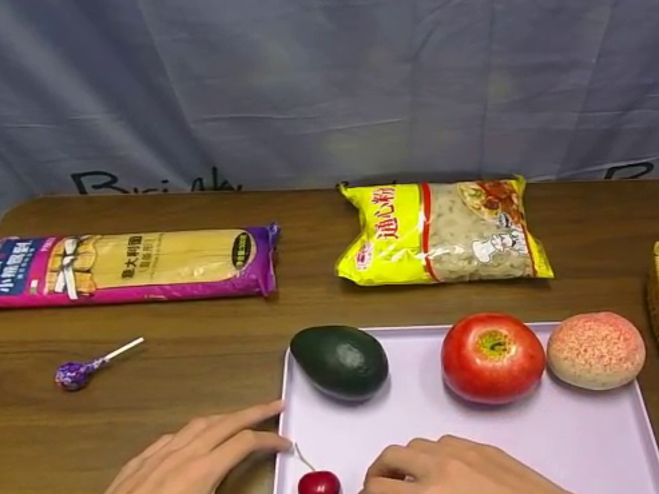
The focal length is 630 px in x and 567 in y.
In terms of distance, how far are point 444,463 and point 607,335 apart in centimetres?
19.0

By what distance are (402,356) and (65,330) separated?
0.324 m

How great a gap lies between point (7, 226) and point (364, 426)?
0.473 meters

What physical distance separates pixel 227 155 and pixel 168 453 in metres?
0.348

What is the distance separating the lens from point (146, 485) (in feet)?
1.431

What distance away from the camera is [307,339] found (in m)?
0.532

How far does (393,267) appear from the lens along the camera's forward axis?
0.595 metres

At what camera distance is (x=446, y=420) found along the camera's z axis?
1.719 feet

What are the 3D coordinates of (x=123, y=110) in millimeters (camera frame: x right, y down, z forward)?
(-199, -147, 642)

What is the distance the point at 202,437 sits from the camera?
47.8 cm

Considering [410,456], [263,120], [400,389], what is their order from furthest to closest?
[263,120], [400,389], [410,456]

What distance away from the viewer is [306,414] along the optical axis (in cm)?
53.1

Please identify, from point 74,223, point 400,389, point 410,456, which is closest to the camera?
point 410,456

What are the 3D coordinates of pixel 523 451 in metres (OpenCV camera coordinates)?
(0.166, 0.193, 0.516)

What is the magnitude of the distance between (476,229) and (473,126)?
0.392 ft

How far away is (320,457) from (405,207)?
27.5 centimetres

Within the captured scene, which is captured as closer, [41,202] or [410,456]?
[410,456]

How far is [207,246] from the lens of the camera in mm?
640

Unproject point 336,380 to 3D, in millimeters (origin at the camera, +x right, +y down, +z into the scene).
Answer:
(6, 120, 507)

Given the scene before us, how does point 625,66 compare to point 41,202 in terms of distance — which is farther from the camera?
point 41,202

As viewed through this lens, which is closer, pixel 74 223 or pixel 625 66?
pixel 625 66

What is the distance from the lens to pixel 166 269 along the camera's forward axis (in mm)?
631

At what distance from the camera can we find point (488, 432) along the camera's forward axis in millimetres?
520
